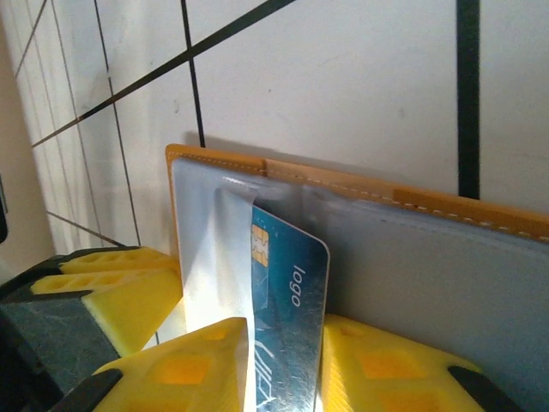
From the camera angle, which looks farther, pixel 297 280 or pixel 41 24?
pixel 41 24

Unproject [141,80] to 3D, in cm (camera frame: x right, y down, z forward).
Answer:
(-6.7, -6.5, 17.0)

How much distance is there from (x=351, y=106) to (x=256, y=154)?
1.56 inches

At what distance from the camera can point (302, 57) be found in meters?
0.090

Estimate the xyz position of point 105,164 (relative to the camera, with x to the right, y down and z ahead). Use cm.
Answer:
(-12.1, -3.3, 24.3)

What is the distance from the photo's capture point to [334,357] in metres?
0.068

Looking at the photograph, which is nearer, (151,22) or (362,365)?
(362,365)

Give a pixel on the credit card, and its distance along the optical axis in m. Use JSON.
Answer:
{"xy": [287, 292], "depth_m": 0.089}

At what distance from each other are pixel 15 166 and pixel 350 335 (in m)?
0.650

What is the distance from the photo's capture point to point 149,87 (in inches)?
6.47

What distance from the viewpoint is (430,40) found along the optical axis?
0.066 metres

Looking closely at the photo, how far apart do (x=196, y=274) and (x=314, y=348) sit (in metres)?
0.068

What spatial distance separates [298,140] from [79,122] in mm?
250

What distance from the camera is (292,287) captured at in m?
0.087

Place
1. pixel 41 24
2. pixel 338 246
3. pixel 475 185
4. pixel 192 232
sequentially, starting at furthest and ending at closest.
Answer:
pixel 41 24 > pixel 192 232 > pixel 338 246 > pixel 475 185

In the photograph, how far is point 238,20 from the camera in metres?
0.107

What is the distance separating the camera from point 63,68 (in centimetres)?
28.0

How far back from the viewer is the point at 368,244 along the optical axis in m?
0.079
